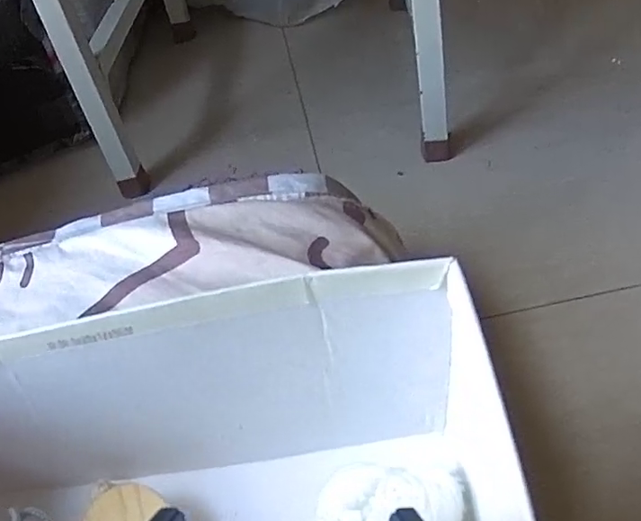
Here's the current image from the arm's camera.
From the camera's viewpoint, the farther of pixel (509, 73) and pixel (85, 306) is pixel (509, 73).
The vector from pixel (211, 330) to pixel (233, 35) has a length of 0.743 meters.
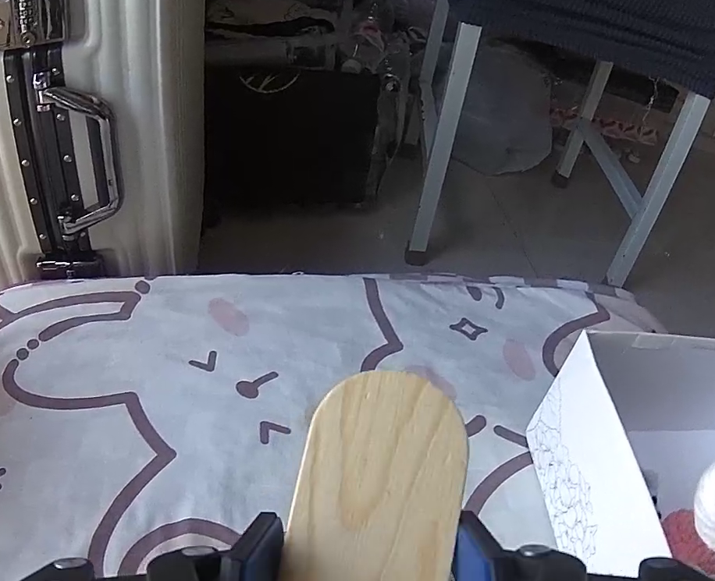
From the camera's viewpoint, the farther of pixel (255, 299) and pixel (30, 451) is pixel (255, 299).
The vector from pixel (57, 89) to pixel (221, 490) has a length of 0.335 meters.
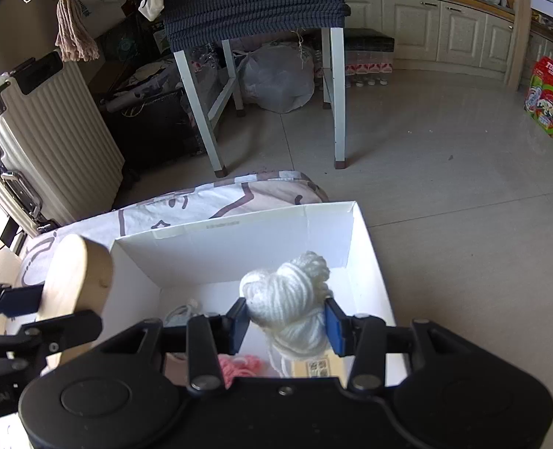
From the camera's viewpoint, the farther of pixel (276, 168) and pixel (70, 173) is pixel (276, 168).
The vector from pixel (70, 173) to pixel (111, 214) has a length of 0.197 meters.
